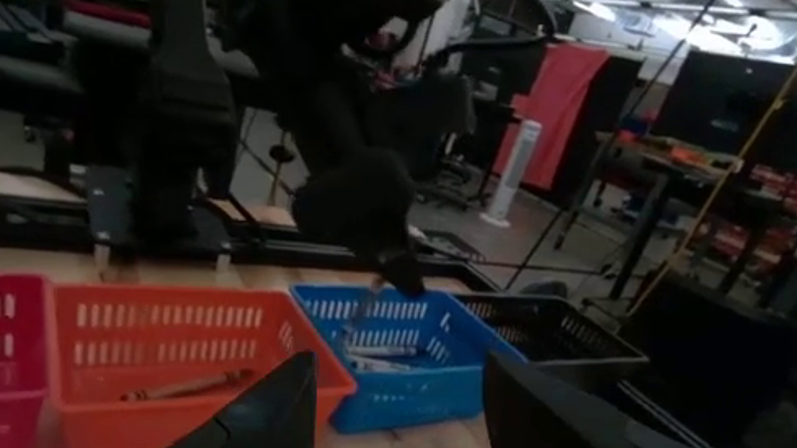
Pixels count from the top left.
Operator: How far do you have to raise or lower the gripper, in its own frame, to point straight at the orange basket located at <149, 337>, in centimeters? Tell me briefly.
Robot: It's 9.7 centimeters down.
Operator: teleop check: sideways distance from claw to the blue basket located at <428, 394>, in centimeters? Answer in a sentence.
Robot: Lining my fingers up with the blue basket located at <428, 394> takes a sideways move of 4.3 centimeters right.
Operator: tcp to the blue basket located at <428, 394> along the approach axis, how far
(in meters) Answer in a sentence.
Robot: Projected onto the approach axis, the distance from the fingertips to the blue basket located at <428, 394> comes to 0.209 meters.
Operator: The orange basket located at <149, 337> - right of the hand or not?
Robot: No.
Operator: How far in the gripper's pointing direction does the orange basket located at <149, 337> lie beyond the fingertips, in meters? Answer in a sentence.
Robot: The along-axis distance from the fingertips to the orange basket located at <149, 337> works out to 0.207 meters.
